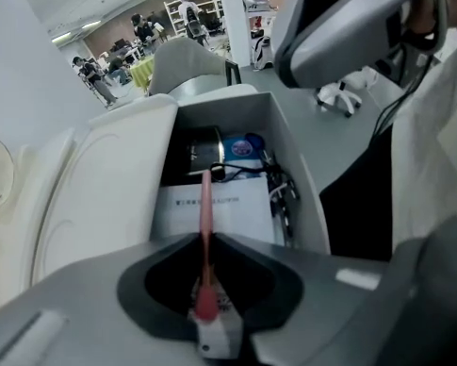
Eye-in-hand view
Query: If I'm looking through this camera, how far away is the thin pink makeup stick near (204, 204)? Use cm.
Result: 12.4 centimetres
Query: How far does the camera sit from the spot at pixel (243, 37)? Use cm.
Result: 143.9 centimetres
Query: Camera-to-white vanity near (110, 185) range? Use cm.
Result: 9.3 centimetres
Query: Tell me the distance from the camera to the spot at pixel (166, 71). Use cm.
Result: 63.1 centimetres
Query: From this vantage point, how far off is the spot at pixel (85, 223)? Use cm.
Result: 8.0 centimetres
